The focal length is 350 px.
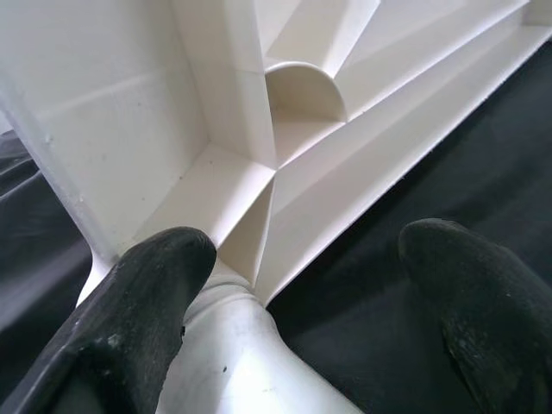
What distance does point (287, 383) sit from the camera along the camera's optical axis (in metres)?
0.088

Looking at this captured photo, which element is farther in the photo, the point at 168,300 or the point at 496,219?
the point at 496,219

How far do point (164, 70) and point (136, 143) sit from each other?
0.91 inches

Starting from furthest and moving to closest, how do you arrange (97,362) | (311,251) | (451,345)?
(311,251) > (451,345) > (97,362)

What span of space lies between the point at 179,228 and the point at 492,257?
0.070 meters

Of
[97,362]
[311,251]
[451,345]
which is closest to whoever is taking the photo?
[97,362]

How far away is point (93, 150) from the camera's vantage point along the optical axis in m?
0.085

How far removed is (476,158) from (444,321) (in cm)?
14.3

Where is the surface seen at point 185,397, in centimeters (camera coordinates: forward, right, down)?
(8.5, -2.2, 4.7)

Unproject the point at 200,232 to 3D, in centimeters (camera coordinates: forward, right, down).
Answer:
(9.1, -2.0, 0.8)

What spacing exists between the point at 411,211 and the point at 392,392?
8.6cm

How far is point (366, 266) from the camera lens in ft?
0.468

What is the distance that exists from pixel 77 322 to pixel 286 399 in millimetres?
53

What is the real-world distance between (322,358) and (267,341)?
27mm

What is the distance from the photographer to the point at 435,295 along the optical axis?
8.6cm

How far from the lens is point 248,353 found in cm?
9.3

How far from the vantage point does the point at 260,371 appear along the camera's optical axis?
90 millimetres

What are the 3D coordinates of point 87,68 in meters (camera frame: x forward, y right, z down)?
(0.081, -0.044, -0.031)

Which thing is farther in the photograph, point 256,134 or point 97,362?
point 256,134

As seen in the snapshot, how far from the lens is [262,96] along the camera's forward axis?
0.094 m

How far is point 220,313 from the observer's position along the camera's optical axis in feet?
0.328

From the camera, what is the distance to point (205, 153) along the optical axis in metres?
0.122
